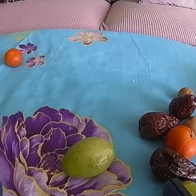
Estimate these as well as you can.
How long is the green fruit at (x=88, y=157) in actual size in cm?
Answer:
About 5.4cm.
What width must the gripper clear to close on the green fruit at (x=88, y=157) in cm?
Answer:
About 3.7cm.
